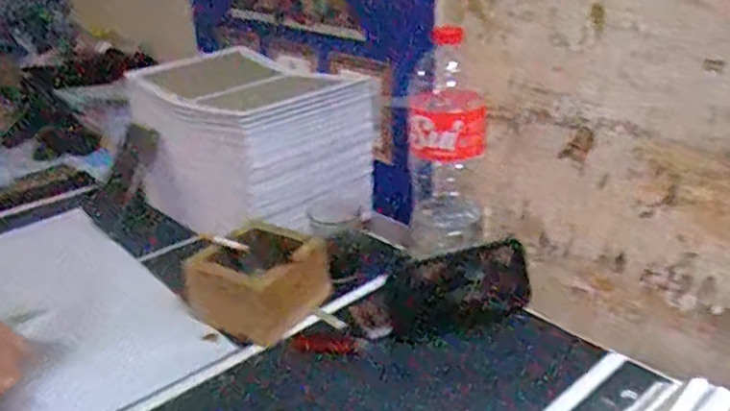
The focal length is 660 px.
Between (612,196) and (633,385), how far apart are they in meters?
0.200

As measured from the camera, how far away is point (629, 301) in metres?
0.740

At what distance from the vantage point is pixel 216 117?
100.8 cm

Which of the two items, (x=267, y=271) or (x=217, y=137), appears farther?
(x=217, y=137)

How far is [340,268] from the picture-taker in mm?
776

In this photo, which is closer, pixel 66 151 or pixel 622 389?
pixel 622 389

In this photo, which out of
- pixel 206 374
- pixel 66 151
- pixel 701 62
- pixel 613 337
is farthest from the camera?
pixel 66 151

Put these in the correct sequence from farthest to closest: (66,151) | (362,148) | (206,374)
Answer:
(66,151) → (362,148) → (206,374)

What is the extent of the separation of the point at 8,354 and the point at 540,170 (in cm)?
58.2

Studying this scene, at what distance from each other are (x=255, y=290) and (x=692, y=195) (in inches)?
18.72

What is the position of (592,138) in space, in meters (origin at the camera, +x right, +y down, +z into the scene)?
(0.245, -0.072, 0.716)

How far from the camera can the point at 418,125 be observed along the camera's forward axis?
70.0cm

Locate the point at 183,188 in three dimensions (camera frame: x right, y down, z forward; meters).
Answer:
(-0.283, -0.026, 1.039)

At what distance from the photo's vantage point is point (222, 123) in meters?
1.015

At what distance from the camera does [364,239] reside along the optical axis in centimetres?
78.2

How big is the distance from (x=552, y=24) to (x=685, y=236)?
0.849ft

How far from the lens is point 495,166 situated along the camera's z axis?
80.4cm

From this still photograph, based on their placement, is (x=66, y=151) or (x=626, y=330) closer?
(x=626, y=330)

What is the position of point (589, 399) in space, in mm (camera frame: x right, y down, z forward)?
(213, 185, 630)

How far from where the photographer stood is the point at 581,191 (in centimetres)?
74.4

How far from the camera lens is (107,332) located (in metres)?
0.921

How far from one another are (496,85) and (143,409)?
1.674 feet

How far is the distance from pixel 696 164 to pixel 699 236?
7.5 centimetres
